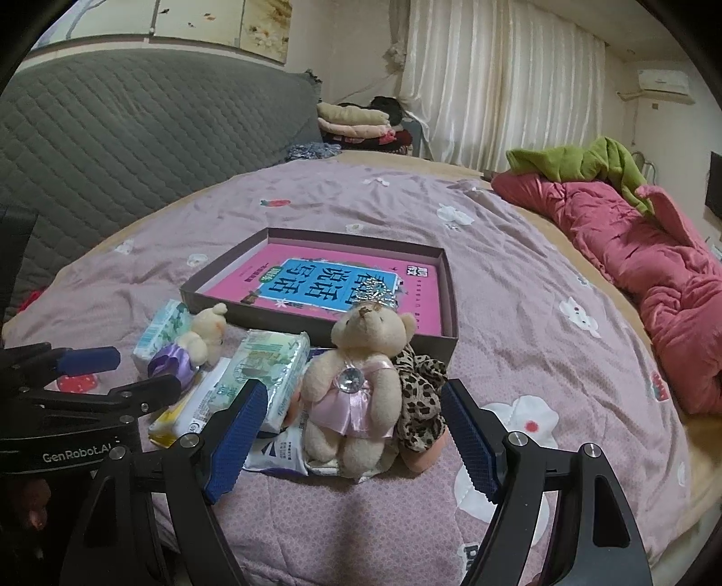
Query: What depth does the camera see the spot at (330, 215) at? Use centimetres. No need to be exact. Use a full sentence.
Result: The z-distance from the camera to the spot at (330, 215) is 56 centimetres.
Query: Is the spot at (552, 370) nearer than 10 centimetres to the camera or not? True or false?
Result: false
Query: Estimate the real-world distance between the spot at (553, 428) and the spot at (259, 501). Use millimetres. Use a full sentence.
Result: The estimated distance from the spot at (259, 501) to the spot at (553, 428) is 241 millimetres.
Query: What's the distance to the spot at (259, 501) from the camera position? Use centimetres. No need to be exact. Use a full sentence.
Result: The estimated depth of the spot at (259, 501) from the camera is 14 centimetres.
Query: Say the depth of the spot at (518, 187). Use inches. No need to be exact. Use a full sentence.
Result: The spot at (518, 187) appears at a camera distance of 34 inches.
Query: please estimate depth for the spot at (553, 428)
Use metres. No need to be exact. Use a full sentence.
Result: From the lens, the spot at (553, 428) is about 0.18 metres away.
